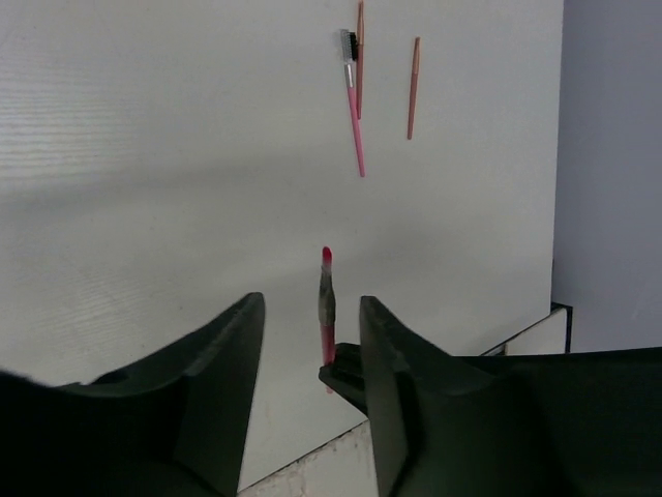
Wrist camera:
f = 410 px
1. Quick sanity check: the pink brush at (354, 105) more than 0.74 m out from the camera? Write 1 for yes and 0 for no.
0
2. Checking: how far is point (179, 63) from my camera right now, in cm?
29.1
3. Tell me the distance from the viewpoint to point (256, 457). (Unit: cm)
38.4
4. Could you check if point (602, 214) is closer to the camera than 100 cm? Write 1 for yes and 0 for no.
1
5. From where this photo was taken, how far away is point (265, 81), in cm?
33.0
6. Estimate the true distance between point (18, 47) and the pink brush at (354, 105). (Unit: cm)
25.5
